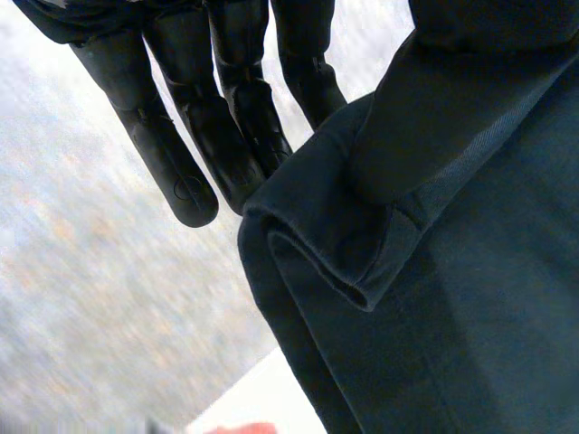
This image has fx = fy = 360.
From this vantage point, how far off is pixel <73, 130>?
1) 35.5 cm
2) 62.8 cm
2)
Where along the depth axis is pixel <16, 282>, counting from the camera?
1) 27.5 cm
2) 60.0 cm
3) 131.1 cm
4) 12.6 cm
2)
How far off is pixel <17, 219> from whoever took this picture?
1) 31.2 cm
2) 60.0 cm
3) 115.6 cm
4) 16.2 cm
2)
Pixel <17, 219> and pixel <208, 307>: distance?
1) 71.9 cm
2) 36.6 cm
2)
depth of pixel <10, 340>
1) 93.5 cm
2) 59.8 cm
2)
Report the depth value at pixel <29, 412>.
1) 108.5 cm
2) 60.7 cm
2)
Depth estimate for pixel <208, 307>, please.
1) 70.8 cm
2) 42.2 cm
1)
